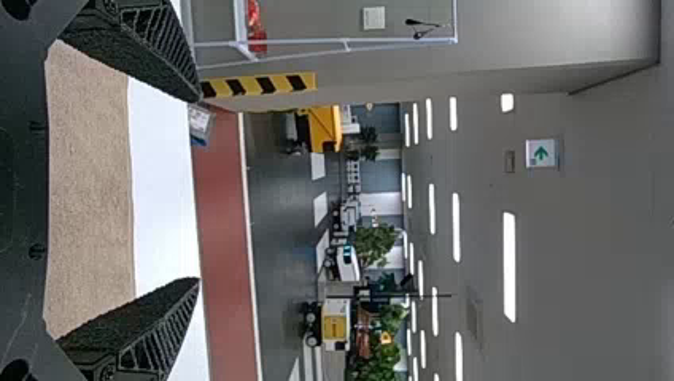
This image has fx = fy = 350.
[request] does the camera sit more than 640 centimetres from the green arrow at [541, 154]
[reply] no
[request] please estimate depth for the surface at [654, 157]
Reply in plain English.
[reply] 191 centimetres, roughly.
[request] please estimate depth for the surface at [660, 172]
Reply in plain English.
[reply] Depth: 188 centimetres.
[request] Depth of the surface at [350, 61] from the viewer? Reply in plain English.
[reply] 201 centimetres from the camera.
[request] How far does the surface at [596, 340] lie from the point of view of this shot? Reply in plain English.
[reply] Around 247 centimetres.
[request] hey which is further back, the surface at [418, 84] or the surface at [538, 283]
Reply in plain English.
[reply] Looks like the surface at [538, 283].
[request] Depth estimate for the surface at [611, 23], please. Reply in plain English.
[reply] Close to 185 centimetres.
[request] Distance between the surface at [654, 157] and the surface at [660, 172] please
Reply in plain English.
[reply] The distance is about 9 centimetres.
